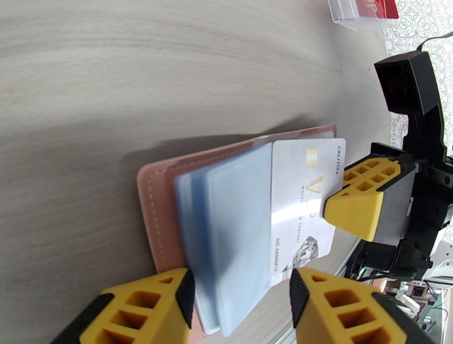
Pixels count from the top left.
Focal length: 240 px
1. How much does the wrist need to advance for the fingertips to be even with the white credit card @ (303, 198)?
roughly 50 millimeters
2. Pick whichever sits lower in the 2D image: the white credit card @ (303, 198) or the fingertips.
the fingertips
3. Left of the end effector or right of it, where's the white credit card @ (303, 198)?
right
